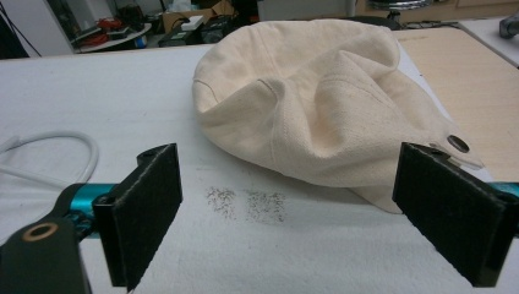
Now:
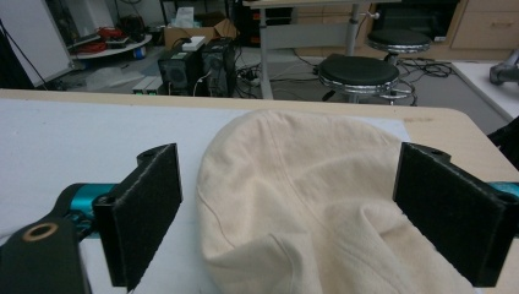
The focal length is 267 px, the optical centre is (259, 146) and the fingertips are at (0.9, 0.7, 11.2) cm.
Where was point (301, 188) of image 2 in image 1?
[293, 81]
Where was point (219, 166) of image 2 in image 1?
[213, 61]
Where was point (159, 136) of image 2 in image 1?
[160, 69]
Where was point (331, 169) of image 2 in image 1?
[319, 60]
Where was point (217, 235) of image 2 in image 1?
[210, 98]
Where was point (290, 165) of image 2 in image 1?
[282, 67]
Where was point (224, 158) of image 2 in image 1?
[217, 56]
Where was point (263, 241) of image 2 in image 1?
[251, 85]
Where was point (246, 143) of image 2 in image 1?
[238, 47]
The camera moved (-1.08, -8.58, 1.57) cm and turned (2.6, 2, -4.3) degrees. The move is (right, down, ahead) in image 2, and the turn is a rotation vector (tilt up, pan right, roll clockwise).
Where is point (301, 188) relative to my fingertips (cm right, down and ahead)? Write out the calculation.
Match in image 1: (293, 81)
Lens distortion: small
Corrected for the turn = (293, 81) rotated by (-2.6, -2, 4.3) degrees = (288, 96)
Shift in y = 96 − 188 = -92 px
Pixels from centre = 96 − 146 = -50 px
Depth = (focal length × move down − pixels from centre × move ahead) ÷ shift = (267 × (-8.58) − (-50) × 1.57) ÷ (-92) = (-2290.86 − (-78.5)) ÷ (-92) = -2212.36 ÷ (-92) = 24.0 cm
Right of the camera = (x − centre x) × depth ÷ focal length = (301 − 259) × 24.0 ÷ 267 = 3.8 cm
Down from the camera = (y − centre y) × depth ÷ focal length = (188 − 146) × 24.0 ÷ 267 = 3.8 cm
From the fingertips = (right, down, depth) − fingertips = (3.8, 3.8, 24.0) − (0.9, 0.7, 11.2) = (2.9, 3.1, 12.8) cm
Between the fingers? no
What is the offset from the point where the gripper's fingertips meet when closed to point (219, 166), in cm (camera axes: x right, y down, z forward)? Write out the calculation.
Match in image 1: (213, 61)
Lens distortion: small
Corrected for the turn = (213, 61) rotated by (-2.6, -2, 4.3) degrees = (210, 70)
Shift in y = 70 − 166 = -96 px
Pixels from centre = 70 − 146 = -76 px
Depth = (focal length × move down − pixels from centre × move ahead) ÷ shift = (267 × (-8.58) − (-76) × 1.57) ÷ (-96) = (-2290.86 − (-119.32)) ÷ (-96) = -2171.54 ÷ (-96) = 22.6 cm
Right of the camera = (x − centre x) × depth ÷ focal length = (219 − 259) × 22.6 ÷ 267 = -3.4 cm
Down from the camera = (y − centre y) × depth ÷ focal length = (166 − 146) × 22.6 ÷ 267 = 1.7 cm
From the fingertips = (right, down, depth) − fingertips = (-3.4, 1.7, 22.6) − (0.9, 0.7, 11.2) = (-4.3, 1.0, 11.4) cm
Between the fingers? no
